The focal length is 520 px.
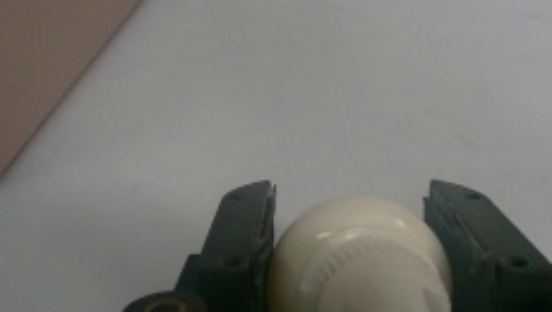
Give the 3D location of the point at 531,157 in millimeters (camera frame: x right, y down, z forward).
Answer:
(94, 0, 187)

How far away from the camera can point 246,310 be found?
0.077m

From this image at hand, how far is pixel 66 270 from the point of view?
0.597 ft

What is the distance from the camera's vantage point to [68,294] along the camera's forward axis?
0.592ft

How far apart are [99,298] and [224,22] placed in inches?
4.26

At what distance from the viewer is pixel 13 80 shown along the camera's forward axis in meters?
0.166

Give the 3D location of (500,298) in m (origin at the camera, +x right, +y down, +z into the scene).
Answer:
(0.033, 0.021, 0.073)

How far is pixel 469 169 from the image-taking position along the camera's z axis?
18.6 centimetres

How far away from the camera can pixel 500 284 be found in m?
0.073

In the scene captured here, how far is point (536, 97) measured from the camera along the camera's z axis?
0.191 metres

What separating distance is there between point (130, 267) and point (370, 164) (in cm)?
9.2

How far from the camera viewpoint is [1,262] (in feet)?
0.600

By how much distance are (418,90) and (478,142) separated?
0.029 meters

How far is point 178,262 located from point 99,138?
2.08 inches

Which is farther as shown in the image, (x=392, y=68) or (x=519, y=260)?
(x=392, y=68)

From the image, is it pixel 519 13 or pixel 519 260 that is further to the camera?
pixel 519 13

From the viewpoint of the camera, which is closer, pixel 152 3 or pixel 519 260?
pixel 519 260

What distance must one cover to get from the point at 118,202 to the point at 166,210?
0.017 m

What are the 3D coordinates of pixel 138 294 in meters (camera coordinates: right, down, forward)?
(-0.047, 0.048, 0.180)

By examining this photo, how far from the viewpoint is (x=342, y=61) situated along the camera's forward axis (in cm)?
19.5

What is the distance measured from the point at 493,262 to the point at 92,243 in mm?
145
